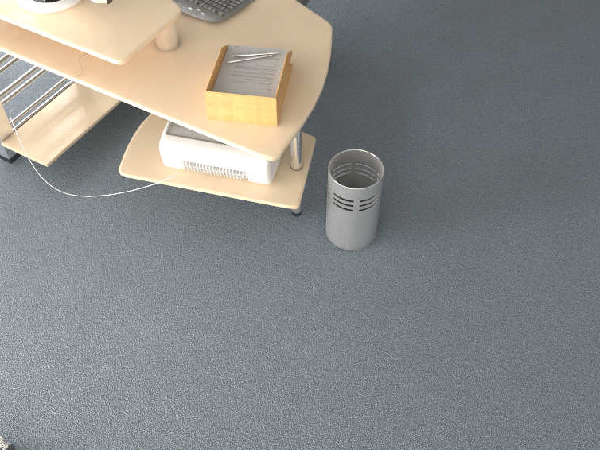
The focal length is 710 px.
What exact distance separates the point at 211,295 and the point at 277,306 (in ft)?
0.85

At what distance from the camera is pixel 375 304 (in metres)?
2.69

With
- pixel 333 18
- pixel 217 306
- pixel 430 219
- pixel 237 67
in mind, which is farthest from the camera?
pixel 333 18

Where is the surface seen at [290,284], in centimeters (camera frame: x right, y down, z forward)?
(-4, 23, 274)

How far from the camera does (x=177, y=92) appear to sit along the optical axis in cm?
235

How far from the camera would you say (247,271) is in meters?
2.78

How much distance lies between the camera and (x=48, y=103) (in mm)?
3245

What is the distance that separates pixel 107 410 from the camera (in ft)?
7.93

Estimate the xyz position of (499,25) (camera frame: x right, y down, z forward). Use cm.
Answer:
(109, -109, 382)

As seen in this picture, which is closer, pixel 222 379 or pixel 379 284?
pixel 222 379

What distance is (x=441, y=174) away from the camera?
10.2 ft

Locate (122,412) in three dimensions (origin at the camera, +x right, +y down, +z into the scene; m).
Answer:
(-0.60, 0.63, 2.41)

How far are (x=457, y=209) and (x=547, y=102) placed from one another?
87cm

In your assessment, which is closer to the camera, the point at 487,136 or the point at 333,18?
the point at 487,136

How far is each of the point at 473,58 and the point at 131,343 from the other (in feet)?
7.39

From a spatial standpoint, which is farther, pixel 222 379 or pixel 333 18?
pixel 333 18

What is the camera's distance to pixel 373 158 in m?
2.68

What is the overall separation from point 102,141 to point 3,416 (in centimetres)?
133

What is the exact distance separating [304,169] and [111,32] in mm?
882

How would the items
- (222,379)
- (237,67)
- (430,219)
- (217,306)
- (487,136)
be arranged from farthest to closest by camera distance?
(487,136) → (430,219) → (217,306) → (222,379) → (237,67)

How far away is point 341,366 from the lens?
8.27ft

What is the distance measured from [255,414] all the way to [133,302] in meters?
0.66

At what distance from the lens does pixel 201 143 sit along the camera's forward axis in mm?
2621
